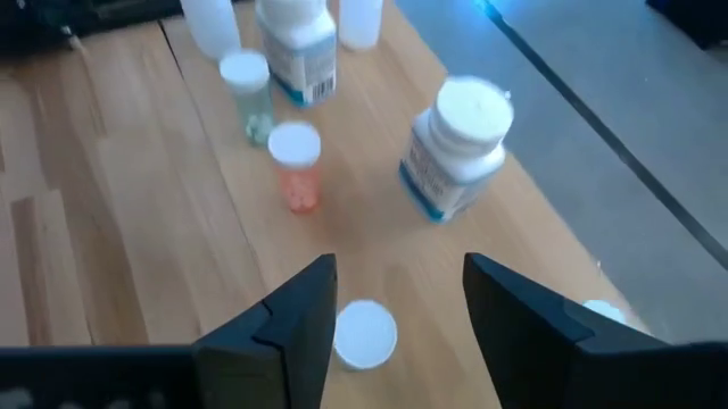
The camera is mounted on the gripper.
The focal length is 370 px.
In the end effector frame, what up/down move lines me up with the white-capped bottle (cm)?

4.6 cm down.

What distance along the pointing axis separates the jaws from the white-capped bottle (cm)?

2.5 cm.

Is the white-capped bottle sitting left or right of the fingertips?

Left.

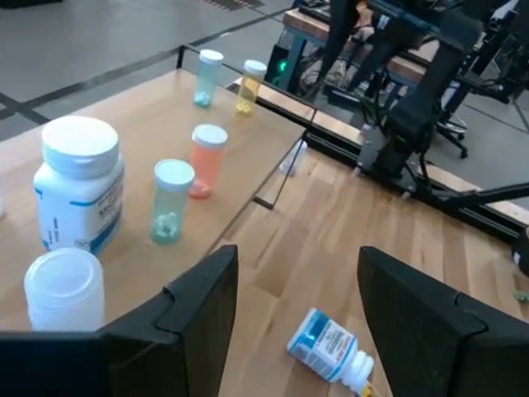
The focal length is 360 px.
In the end effector frame, what up/down move lines me up with the blue-green vial at (209, 75) (cm)?

5.1 cm up.

What distance along the pointing axis separates the jaws from the green vial at (172, 199) (cm)?

12.8 cm.

Is the yellowish vial at (254, 84) sitting left or right of the fingertips?

Left.

